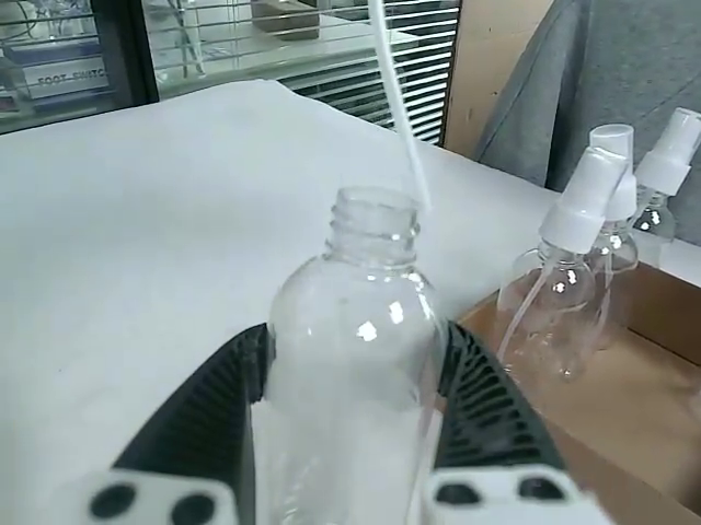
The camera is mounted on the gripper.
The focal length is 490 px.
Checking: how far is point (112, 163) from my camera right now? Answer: 52.0cm
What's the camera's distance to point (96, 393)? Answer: 28.2cm
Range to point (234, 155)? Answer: 55.1cm
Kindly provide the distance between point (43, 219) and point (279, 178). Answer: 21.5cm
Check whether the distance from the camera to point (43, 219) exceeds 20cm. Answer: yes
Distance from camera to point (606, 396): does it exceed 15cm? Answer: yes
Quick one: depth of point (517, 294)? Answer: 24.4cm
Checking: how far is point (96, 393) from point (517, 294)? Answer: 23.8cm
